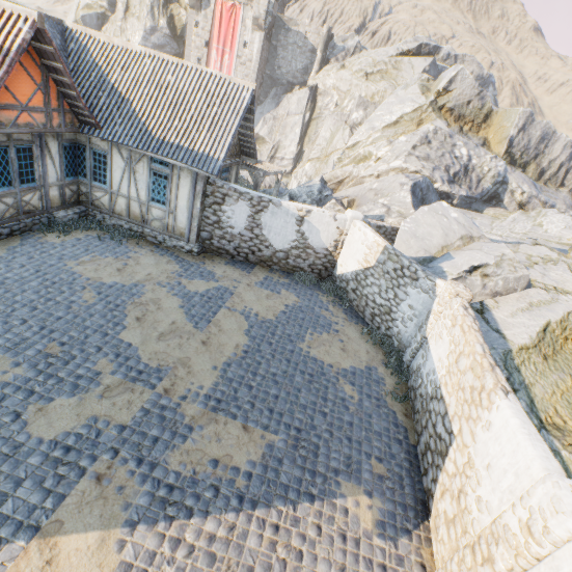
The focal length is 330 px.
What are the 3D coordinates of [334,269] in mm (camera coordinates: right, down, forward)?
(2200, -705, 14842)

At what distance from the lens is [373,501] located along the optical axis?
6.51m

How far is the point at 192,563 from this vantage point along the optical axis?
195 inches

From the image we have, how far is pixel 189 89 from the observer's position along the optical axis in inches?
506

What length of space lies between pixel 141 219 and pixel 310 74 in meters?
37.0

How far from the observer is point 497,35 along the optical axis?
3185 inches

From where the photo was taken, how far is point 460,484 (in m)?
5.91

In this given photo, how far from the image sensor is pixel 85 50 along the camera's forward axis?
43.5ft

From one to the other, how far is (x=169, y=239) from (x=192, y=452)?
9422mm

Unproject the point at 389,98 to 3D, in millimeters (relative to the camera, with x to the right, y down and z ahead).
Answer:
(9481, -16969, 30887)

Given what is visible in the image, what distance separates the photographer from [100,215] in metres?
14.1

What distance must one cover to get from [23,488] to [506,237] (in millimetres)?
19925

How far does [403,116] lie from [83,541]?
33.3 meters

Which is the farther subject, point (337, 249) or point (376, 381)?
point (337, 249)

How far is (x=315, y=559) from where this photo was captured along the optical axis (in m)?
5.38

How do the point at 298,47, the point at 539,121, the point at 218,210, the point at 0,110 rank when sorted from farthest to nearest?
1. the point at 298,47
2. the point at 539,121
3. the point at 218,210
4. the point at 0,110

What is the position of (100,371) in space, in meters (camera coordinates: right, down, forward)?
(-4.25, 1.97, 7.67)

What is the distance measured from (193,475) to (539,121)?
1335 inches

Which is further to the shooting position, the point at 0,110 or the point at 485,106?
the point at 485,106

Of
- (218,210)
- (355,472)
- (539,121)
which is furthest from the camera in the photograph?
(539,121)

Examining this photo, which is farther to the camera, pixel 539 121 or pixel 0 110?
pixel 539 121

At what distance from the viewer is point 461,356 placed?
760 centimetres

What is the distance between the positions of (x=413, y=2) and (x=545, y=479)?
100 metres
